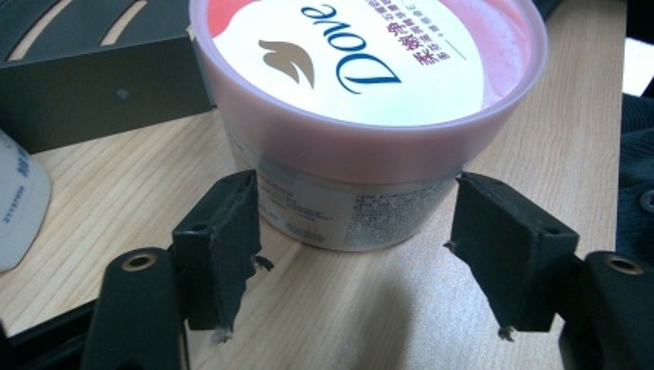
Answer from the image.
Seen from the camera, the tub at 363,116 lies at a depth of 7.5 centimeters.
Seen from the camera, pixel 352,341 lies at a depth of 11.0 centimeters.
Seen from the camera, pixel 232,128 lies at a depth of 9.7 centimeters.
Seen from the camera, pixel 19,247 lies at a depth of 11.5 centimeters.
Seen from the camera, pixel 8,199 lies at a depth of 11.0 centimeters.
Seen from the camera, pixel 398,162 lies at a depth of 8.0 centimeters.
